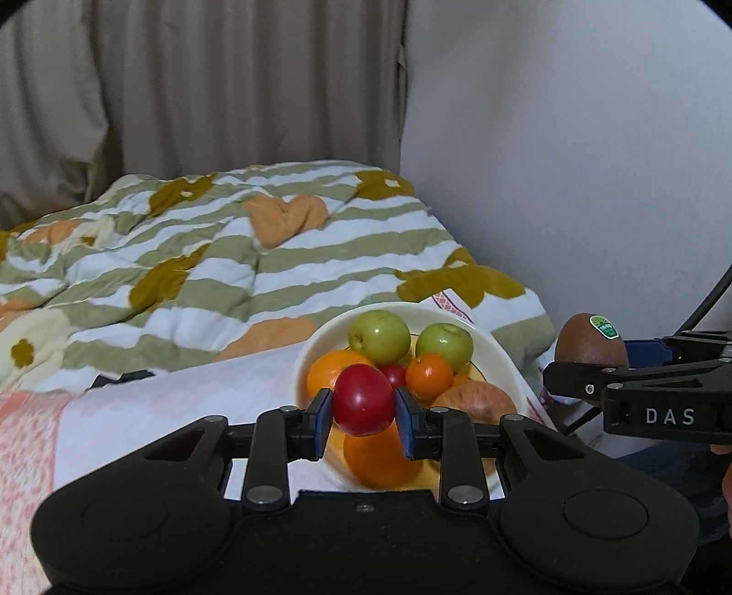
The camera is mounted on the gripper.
the cream bowl near (499, 353) vs the small red plum-like fruit near (363, 399) closest: The small red plum-like fruit
the orange near (380, 458) distance from lens: 219 mm
the pink towel near (160, 408) depth (from camera): 268 mm
